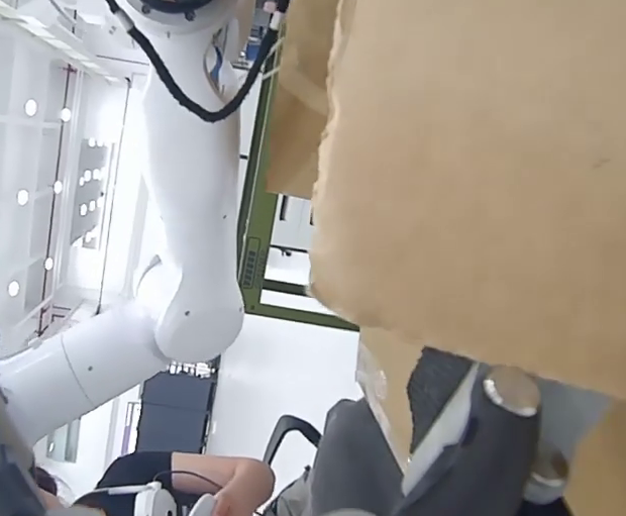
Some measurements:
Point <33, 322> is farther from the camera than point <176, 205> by 564.1 cm.
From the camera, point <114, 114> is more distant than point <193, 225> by 579.0 cm.
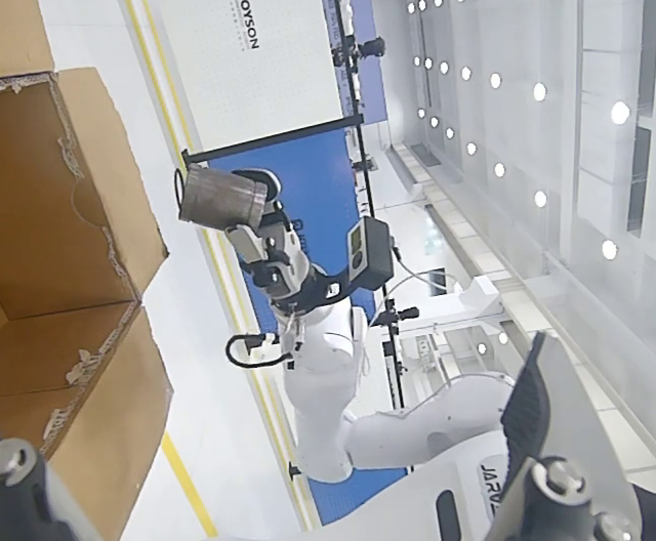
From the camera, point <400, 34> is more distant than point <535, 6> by 144.7 cm.
